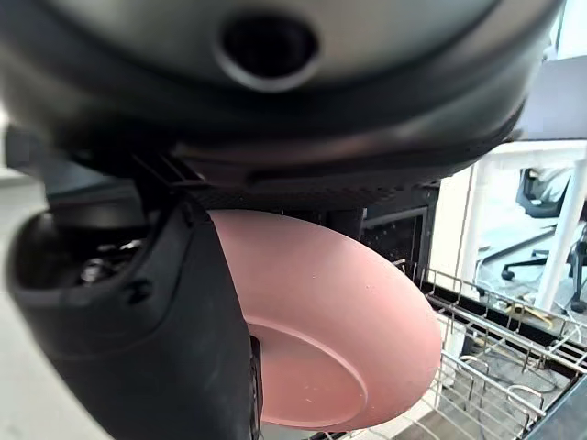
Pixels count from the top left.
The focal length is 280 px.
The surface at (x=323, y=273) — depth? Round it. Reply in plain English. From where the picture was taken, the surface at (x=323, y=273) is about 11 centimeters away.
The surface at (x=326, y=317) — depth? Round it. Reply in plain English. From where the picture was taken, the surface at (x=326, y=317) is about 11 centimeters away.
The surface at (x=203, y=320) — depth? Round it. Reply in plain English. From where the picture was taken, the surface at (x=203, y=320) is about 7 centimeters away.
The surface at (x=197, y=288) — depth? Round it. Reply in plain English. From where the picture was taken, the surface at (x=197, y=288) is about 7 centimeters away.
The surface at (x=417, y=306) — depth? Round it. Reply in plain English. From where the picture was taken, the surface at (x=417, y=306) is about 13 centimeters away.
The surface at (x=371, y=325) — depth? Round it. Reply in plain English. From where the picture was taken, the surface at (x=371, y=325) is about 12 centimeters away.
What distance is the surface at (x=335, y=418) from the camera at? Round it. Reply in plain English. From the look of it, the surface at (x=335, y=418) is 16 centimeters from the camera.
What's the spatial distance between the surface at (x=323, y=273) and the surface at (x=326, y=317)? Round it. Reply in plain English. A straight line from the surface at (x=323, y=273) to the surface at (x=326, y=317) would be 2 centimeters long.
